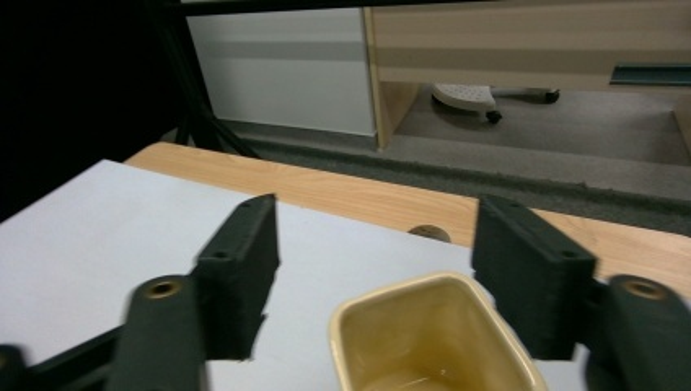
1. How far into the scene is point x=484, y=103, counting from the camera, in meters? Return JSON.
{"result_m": 1.648}
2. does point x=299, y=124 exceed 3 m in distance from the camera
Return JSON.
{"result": false}
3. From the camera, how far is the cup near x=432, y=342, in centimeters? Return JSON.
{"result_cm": 22.8}
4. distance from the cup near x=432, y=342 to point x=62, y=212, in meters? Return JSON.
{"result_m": 0.529}
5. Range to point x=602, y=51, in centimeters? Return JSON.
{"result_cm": 105.7}
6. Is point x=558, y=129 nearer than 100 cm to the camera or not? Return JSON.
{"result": false}
